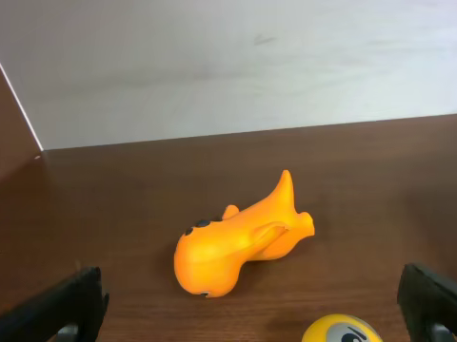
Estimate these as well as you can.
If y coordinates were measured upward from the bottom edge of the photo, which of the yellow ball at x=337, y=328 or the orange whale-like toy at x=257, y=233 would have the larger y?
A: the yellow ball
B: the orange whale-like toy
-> B
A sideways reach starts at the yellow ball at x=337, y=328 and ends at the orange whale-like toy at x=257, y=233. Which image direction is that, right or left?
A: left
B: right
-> A
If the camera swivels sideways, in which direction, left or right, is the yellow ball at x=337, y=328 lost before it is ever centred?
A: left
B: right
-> A
